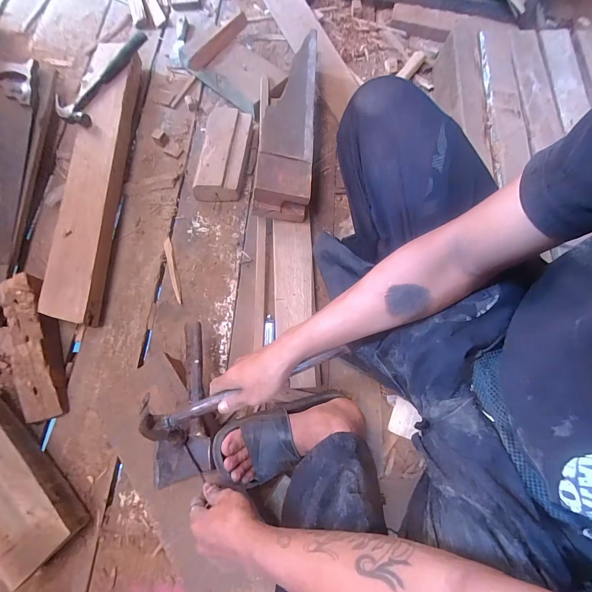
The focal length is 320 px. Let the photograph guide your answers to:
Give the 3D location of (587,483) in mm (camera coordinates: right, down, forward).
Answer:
(199, 128, 215)

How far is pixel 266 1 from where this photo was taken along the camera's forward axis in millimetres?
974

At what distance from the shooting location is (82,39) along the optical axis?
0.960 m

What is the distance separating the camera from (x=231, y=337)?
2.229 ft

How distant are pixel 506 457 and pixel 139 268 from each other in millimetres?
735

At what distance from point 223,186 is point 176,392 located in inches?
18.25

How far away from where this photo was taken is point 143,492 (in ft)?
1.663

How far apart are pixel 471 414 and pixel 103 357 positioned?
0.665 meters

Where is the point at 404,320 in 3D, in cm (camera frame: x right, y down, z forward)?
(13.2, 3.0, 38.4)

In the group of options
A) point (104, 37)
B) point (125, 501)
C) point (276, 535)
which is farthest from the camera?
point (104, 37)

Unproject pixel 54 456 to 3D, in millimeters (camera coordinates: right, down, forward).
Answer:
(-458, 304, 596)

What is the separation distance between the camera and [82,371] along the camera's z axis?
2.095 feet

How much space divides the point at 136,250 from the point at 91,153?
0.831 ft

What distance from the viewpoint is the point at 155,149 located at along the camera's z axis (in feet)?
2.715

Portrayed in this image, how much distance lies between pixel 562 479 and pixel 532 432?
3.8 centimetres

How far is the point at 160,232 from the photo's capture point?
0.759 m

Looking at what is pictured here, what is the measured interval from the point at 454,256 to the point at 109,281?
68.7cm

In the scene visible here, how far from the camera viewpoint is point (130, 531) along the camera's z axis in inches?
21.87

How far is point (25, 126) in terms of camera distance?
2.527 ft

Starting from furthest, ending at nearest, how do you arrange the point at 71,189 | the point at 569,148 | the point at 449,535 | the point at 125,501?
the point at 71,189 > the point at 125,501 > the point at 449,535 > the point at 569,148

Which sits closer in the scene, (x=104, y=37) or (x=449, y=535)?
(x=449, y=535)

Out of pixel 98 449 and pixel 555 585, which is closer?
pixel 555 585

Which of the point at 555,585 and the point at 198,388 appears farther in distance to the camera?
the point at 198,388
